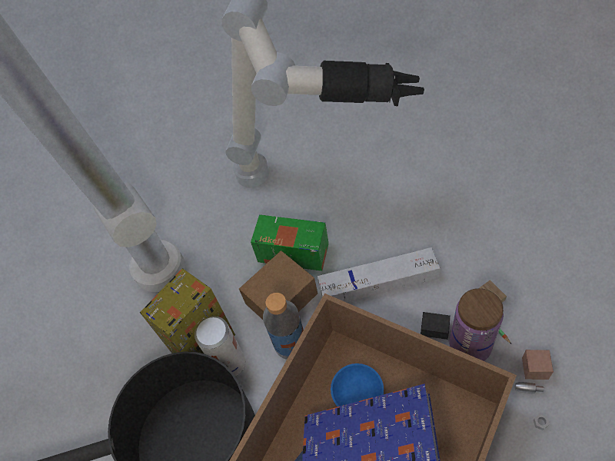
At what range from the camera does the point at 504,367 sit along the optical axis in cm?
97.1

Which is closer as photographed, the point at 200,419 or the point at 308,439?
the point at 308,439

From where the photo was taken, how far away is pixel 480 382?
0.90 metres

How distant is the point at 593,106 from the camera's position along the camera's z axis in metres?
1.24

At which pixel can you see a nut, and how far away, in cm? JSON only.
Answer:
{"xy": [543, 419], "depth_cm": 91.5}

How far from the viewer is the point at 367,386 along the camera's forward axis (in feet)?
3.19

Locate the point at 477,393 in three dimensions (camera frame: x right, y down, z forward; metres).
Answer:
(0.264, 0.253, 0.944)

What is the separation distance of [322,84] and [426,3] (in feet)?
2.39

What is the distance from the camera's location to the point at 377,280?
3.408ft

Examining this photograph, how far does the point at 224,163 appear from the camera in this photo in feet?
4.18

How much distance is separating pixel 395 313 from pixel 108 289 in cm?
53.0

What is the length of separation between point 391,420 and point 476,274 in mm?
356

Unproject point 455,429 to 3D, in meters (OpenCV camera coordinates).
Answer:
(0.224, 0.302, 0.924)

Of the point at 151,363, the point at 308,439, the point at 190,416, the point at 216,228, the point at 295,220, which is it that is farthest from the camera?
the point at 216,228

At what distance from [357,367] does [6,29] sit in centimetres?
67.7

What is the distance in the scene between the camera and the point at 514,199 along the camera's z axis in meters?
1.14

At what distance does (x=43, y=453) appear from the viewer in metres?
0.98

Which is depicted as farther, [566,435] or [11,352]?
[11,352]
